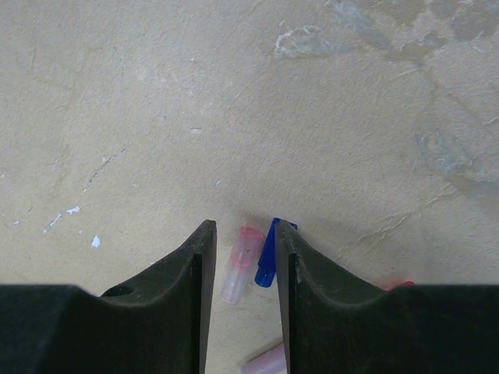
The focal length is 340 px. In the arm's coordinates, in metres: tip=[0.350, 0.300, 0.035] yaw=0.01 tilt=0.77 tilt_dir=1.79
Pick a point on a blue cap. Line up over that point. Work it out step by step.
Blue cap: at (266, 270)
Spot straight below the gripper: (254, 217)
Error right in the image ≈ 0.008 m
Error up in the image ≈ -0.026 m
Image right, in the arm's axes = (cos(yaw), sin(yaw)) = (cos(0.01), sin(0.01)) = (1.000, 0.010)
Image up, in the arm's axes = (-sin(yaw), cos(yaw)) = (-0.010, 1.000)
Move = error right · image right + error up · image up = 0.008 · (1.000, 0.010) + (-0.026) · (-0.010, 1.000) = (0.008, -0.026) m
Goal = tip + move = (0.350, 0.300) + (0.008, -0.026) = (0.358, 0.274) m
Distance to move = √(0.008² + (-0.026)²) = 0.027 m
Already lined up (within 0.02 m)? 0.027 ≥ 0.02, so no
